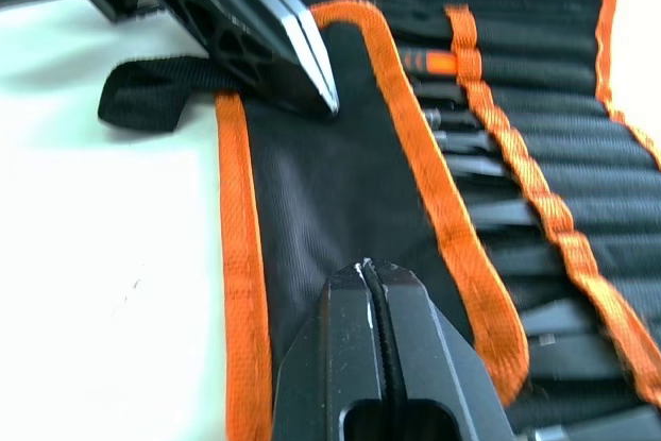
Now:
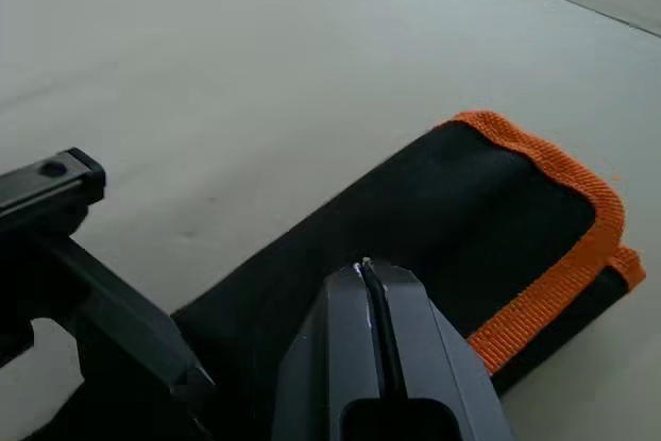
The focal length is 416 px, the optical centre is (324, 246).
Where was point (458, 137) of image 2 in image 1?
out of view
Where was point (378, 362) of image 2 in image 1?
on the gripper
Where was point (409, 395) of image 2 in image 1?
on the gripper
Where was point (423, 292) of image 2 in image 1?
on the gripper
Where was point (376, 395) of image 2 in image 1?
on the gripper
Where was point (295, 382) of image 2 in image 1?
on the gripper
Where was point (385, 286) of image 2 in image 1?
on the gripper
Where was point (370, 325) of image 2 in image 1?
on the gripper
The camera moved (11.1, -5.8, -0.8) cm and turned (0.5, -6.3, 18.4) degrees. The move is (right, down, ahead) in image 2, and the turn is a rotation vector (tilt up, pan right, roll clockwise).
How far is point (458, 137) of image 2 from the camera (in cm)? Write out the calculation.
In image 1: out of view, so can't triangulate
Estimated depth ≈ 14.2 cm
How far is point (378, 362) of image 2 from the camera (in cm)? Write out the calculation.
In image 1: it moves with the camera, so can't triangulate
Estimated depth ≈ 6.1 cm
